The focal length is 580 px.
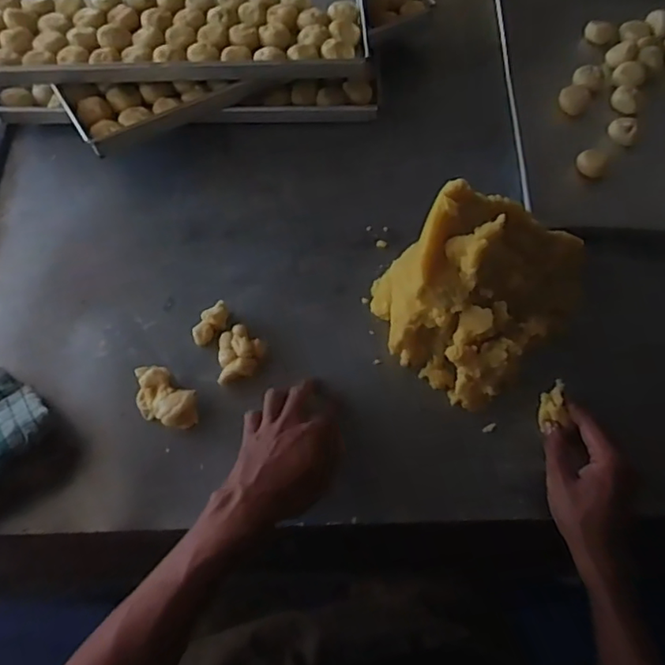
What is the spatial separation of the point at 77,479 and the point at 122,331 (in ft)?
0.539

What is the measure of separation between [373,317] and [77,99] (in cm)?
45.6

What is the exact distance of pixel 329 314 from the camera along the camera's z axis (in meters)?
0.642

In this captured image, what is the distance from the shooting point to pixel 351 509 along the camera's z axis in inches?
21.10

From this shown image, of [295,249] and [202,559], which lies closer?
[202,559]

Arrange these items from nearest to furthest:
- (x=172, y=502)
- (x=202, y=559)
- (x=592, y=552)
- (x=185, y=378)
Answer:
(x=202, y=559)
(x=592, y=552)
(x=172, y=502)
(x=185, y=378)

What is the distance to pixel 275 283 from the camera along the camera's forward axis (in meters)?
0.673

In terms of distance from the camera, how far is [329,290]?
65.9 centimetres

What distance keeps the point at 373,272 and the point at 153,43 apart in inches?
15.76

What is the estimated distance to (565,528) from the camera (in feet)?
1.616

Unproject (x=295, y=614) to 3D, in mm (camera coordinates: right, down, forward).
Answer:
(-37, 287, 587)

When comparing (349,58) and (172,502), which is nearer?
(172,502)

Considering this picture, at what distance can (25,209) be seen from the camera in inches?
27.36

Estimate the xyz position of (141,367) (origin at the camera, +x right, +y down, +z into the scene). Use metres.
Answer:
(-0.198, 0.037, 0.600)

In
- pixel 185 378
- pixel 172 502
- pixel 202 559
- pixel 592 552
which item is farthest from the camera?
pixel 185 378

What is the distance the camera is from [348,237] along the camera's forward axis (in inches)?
27.24

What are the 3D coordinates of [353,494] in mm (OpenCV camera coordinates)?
(20, 153, 545)

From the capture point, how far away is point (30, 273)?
66.2 centimetres

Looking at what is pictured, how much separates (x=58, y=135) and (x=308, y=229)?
357mm

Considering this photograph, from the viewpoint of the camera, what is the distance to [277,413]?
0.530 meters

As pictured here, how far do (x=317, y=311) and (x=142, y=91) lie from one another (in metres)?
0.368

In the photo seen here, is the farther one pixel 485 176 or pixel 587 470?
pixel 485 176

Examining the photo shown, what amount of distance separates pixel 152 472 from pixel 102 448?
57 millimetres
